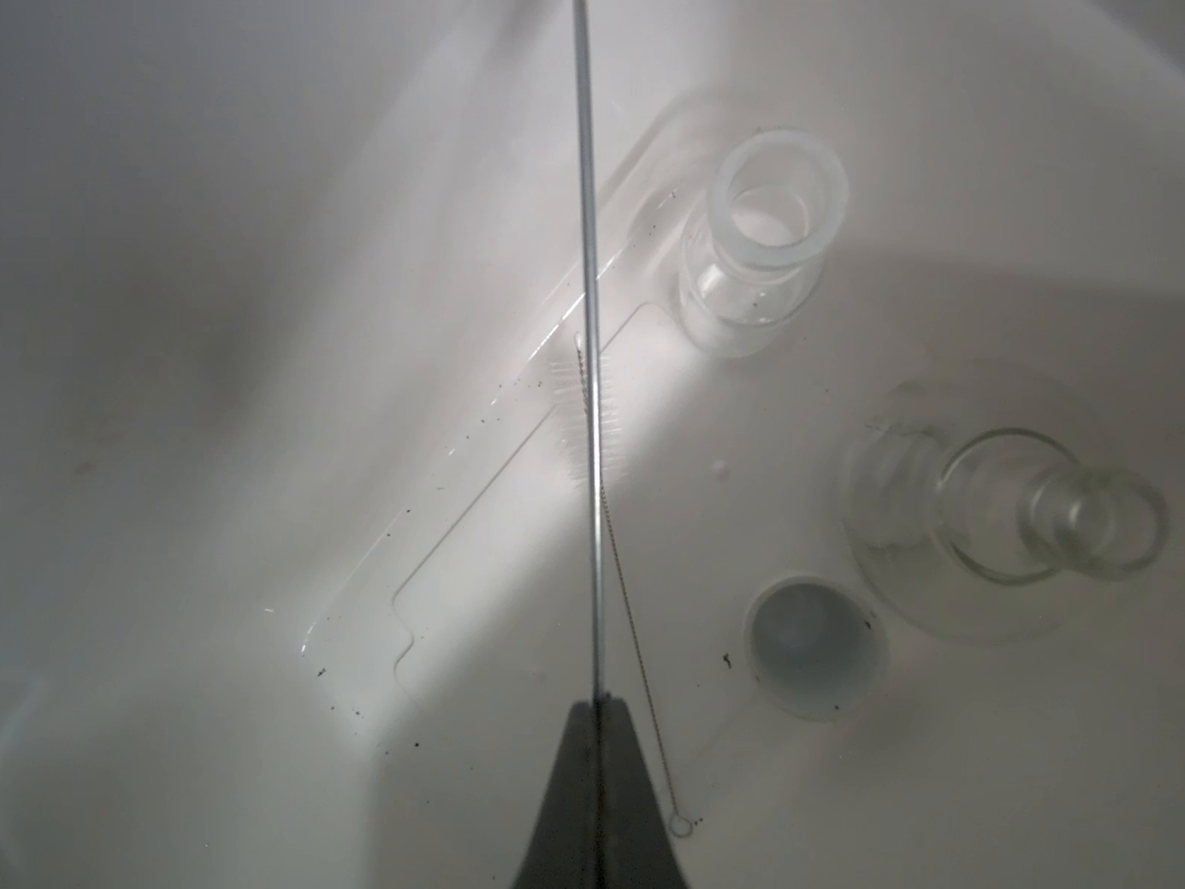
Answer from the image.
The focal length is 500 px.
In reality, the small white dish is 5.2 cm wide.
From the viewpoint of this photo, the small white dish is 20.1 cm away.
